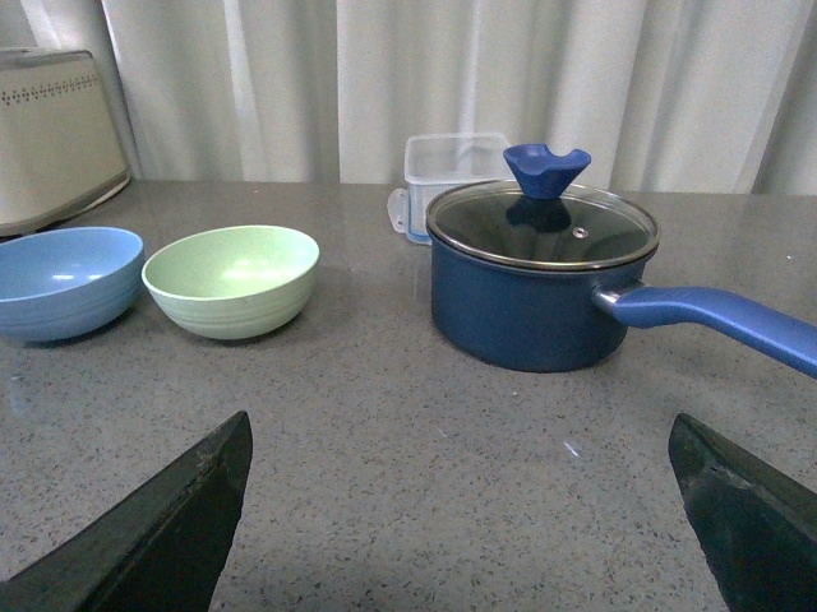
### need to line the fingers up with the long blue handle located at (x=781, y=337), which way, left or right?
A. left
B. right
B

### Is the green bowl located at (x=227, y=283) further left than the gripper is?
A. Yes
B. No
A

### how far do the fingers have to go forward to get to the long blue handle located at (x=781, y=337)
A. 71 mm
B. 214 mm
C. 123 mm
C

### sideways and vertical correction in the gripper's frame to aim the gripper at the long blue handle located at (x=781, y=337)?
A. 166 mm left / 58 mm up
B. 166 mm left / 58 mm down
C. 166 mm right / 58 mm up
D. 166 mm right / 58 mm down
D

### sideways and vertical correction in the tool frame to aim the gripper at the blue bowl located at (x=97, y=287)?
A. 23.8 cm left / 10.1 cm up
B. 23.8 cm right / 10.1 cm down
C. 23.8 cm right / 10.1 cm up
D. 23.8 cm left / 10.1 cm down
D

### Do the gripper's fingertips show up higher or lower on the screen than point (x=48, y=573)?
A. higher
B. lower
A

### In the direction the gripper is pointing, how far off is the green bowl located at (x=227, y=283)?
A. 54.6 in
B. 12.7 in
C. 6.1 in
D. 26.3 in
B

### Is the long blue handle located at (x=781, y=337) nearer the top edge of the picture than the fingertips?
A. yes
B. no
A

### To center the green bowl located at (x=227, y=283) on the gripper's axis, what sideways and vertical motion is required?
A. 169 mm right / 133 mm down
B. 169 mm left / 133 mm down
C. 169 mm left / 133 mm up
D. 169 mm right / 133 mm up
B

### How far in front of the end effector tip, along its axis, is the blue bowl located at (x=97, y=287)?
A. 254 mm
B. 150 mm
A

